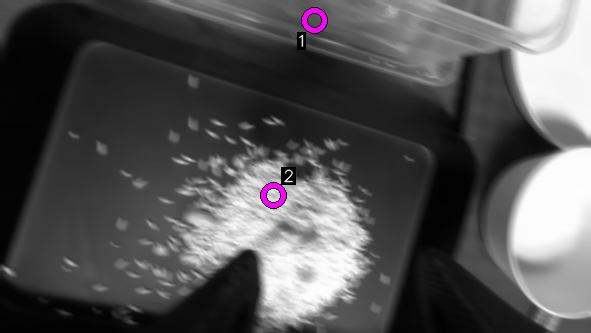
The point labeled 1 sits seventeen centimetres from the gripper's fingertips.
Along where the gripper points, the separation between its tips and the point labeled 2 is twelve centimetres.
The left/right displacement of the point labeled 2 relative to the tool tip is four centimetres to the left.
